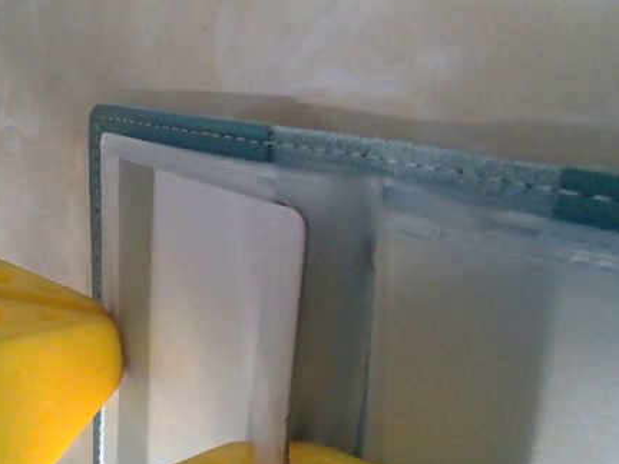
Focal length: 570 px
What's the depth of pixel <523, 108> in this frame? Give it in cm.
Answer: 6.9 centimeters.
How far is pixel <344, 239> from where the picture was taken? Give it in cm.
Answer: 8.2 centimeters.
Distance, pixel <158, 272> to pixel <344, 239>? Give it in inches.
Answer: 1.8 inches.
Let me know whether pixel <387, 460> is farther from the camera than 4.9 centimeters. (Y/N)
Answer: Y.
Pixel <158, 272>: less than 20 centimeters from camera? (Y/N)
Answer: Y.
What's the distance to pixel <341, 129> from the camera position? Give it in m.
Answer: 0.086 meters.
